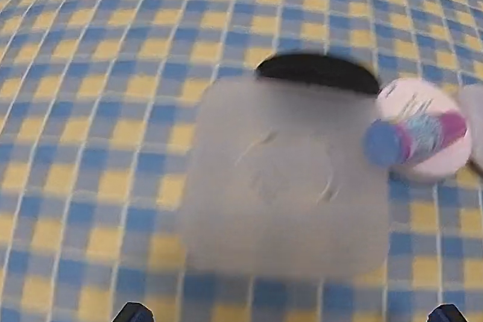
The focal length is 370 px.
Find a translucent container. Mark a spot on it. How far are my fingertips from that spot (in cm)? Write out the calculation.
Where the fingertips would meet: at (288, 305), depth ≈ 13.1 cm
Translucent container: at (286, 186), depth ≈ 14.1 cm
Ahead = object depth − fingertip depth = 14.1 − 13.1 = 1.0 cm
Right of the fingertips ≈ -0.1 cm
Down from the fingertips ≈ -4.3 cm
Straight-line distance = √(ahead² + right² + down²) = √(1.0² + (-0.1)² + (-4.3)²) = 4.4 cm
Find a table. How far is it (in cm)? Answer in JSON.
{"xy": [50, 102], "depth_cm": 16.2}
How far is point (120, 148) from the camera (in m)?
0.16
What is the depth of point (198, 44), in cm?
18.5
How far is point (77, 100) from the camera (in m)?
0.17
